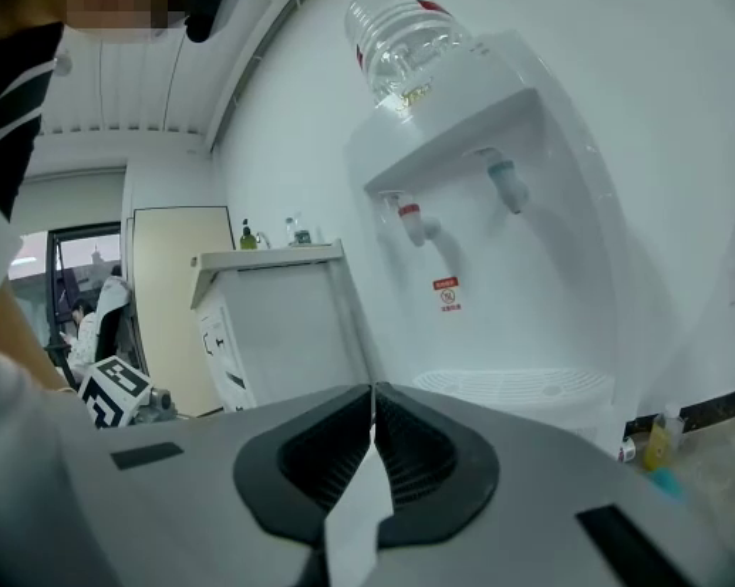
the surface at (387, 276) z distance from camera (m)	0.300
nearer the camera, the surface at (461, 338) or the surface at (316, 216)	surface at (461, 338)
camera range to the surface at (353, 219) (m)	0.786
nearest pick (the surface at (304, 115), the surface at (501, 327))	surface at (501, 327)
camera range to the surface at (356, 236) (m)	0.792
